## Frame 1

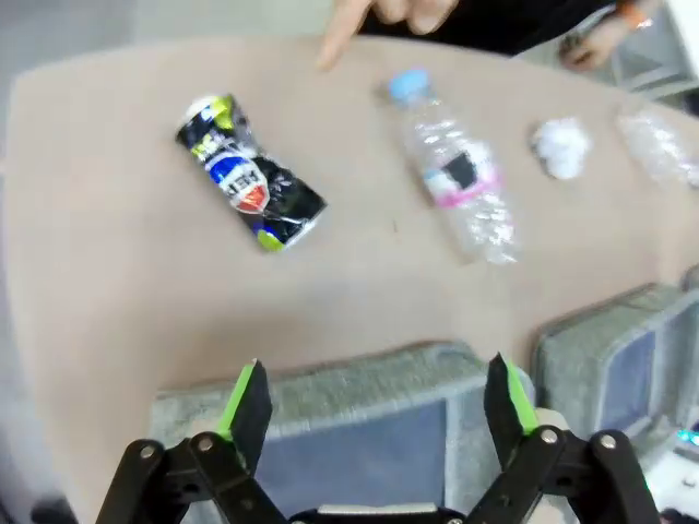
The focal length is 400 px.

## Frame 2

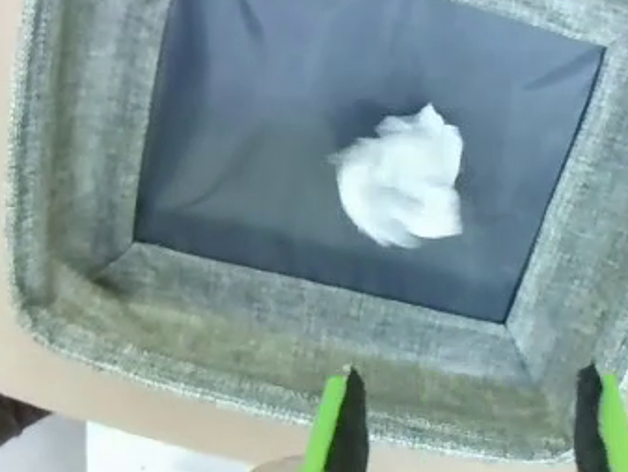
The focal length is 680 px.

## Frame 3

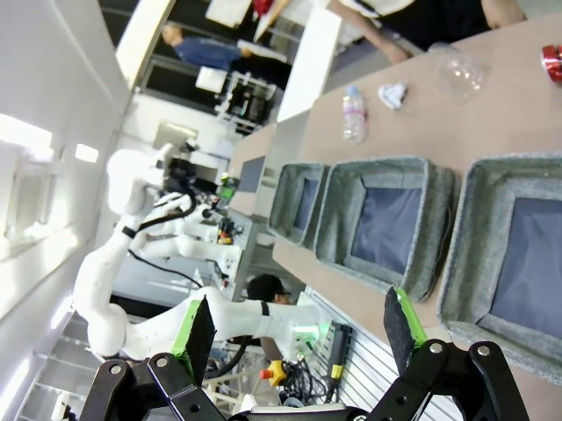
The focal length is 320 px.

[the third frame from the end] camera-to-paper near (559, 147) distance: 33.8 centimeters
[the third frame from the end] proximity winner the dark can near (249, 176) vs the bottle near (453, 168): the dark can
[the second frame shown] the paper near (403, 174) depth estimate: 29.9 centimeters
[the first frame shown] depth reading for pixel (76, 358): 24.3 centimeters
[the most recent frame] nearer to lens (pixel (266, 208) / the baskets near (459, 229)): the baskets near (459, 229)
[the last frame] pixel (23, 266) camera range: 236.7 centimeters
